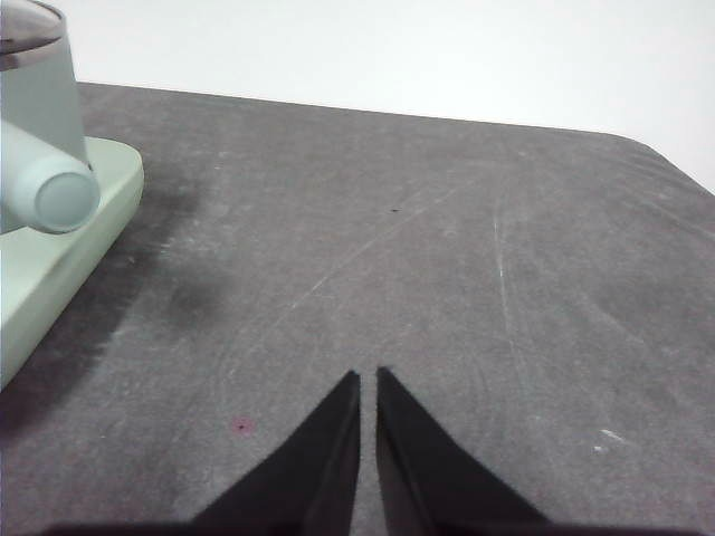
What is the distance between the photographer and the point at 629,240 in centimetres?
46.2

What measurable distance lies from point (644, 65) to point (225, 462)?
701 millimetres

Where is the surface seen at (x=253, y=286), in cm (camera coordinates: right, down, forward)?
(-7.6, 1.4, 33.9)

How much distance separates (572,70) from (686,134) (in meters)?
0.200

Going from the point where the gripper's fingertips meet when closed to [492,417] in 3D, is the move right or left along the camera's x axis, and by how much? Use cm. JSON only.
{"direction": "right", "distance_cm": 6.6}

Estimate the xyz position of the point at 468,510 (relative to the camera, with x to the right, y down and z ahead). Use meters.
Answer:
(0.014, 0.033, 0.068)

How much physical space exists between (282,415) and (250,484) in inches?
7.36

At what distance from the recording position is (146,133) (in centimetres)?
53.3

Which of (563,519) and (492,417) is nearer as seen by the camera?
(563,519)

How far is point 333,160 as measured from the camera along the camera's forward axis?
53.5cm

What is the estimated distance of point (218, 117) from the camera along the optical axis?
598 millimetres

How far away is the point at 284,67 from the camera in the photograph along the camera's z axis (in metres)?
0.655

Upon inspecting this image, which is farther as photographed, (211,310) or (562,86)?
(562,86)

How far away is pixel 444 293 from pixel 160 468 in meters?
0.212

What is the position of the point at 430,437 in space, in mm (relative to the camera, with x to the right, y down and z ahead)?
(11, 30, 88)

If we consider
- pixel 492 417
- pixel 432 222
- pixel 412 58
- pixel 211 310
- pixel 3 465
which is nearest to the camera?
pixel 3 465

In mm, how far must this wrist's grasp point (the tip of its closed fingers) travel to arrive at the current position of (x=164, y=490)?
143

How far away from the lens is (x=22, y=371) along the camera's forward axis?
0.257 m

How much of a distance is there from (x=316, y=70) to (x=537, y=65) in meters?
0.288

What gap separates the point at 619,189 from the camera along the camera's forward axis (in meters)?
0.564

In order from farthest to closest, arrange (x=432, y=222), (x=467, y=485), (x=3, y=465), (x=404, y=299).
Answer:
(x=432, y=222) → (x=404, y=299) → (x=3, y=465) → (x=467, y=485)

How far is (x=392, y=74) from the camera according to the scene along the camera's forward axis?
2.172 ft

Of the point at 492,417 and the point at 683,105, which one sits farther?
the point at 683,105

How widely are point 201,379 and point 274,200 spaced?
212 mm

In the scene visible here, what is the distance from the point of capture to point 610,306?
1.218 feet

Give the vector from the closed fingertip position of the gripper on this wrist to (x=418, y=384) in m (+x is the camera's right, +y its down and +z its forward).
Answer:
(0.028, 0.037, 0.161)

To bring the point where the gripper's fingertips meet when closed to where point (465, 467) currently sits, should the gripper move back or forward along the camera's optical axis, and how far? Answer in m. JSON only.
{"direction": "back", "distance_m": 0.044}
